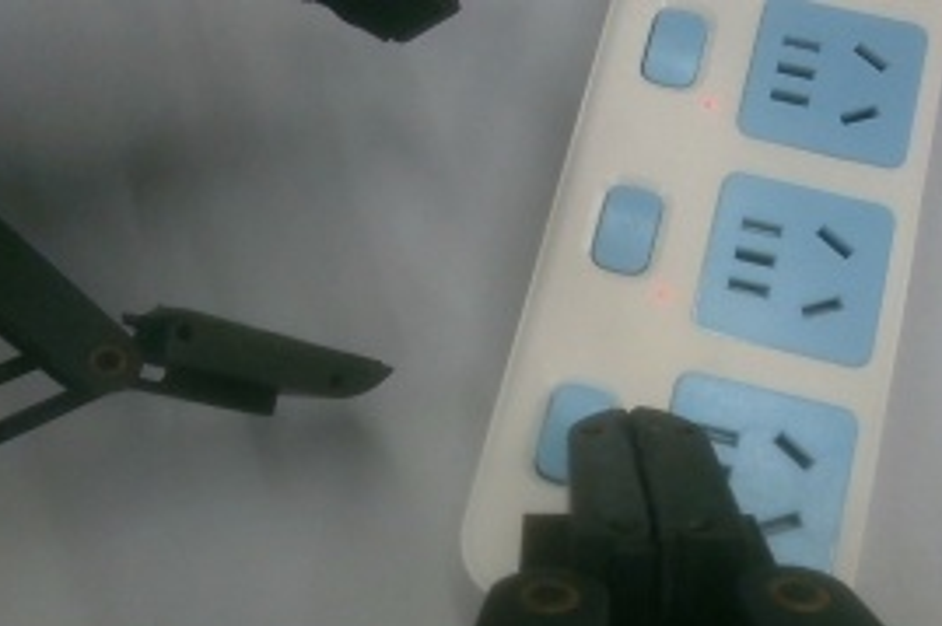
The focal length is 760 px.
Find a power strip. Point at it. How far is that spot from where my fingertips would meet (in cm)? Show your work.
Where the fingertips would meet: pixel (622, 463), depth ≈ 11.2 cm
Power strip: pixel (716, 306), depth ≈ 14.5 cm
Ahead = object depth − fingertip depth = 14.5 − 11.2 = 3.3 cm
Right of the fingertips ≈ 2.0 cm
Down from the fingertips ≈ -2.8 cm
Distance = √(ahead² + right² + down²) = √(3.3² + 2.0² + (-2.8)²) = 4.8 cm
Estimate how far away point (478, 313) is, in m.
0.18
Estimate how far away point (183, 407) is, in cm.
17.3
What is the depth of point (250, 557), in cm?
16.6
